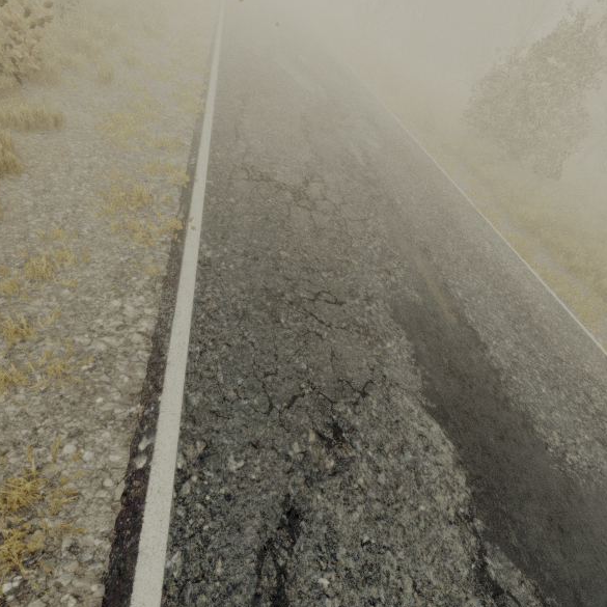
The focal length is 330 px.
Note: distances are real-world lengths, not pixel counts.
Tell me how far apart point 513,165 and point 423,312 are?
14.3 meters

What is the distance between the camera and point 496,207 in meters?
10.6

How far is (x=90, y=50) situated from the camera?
791 cm

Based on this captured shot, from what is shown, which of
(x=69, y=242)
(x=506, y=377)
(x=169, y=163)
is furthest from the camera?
(x=169, y=163)

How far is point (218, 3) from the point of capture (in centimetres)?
1969

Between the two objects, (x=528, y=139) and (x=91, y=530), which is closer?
(x=91, y=530)

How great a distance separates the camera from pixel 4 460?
7.59 feet

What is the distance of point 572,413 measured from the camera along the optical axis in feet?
13.9

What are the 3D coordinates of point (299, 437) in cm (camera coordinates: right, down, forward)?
(-4, 117, 287)

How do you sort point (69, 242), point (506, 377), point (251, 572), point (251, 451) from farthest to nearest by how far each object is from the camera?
point (506, 377), point (69, 242), point (251, 451), point (251, 572)

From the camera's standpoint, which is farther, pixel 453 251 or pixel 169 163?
pixel 453 251

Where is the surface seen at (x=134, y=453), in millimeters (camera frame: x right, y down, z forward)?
(-1286, 1149, 2523)

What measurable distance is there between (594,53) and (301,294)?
1537 centimetres

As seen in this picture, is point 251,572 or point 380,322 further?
point 380,322

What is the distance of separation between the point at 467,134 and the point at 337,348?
54.8 ft

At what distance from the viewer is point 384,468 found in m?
2.89

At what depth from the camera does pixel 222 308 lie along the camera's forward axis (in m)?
3.66

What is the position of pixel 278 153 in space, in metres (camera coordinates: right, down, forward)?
(-0.52, -3.14, 7.05)

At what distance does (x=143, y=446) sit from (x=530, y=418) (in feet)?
13.7

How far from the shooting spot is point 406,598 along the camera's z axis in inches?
89.3

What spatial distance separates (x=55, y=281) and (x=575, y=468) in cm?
589

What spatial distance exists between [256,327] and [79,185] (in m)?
3.30

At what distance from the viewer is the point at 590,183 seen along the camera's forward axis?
20.3 metres
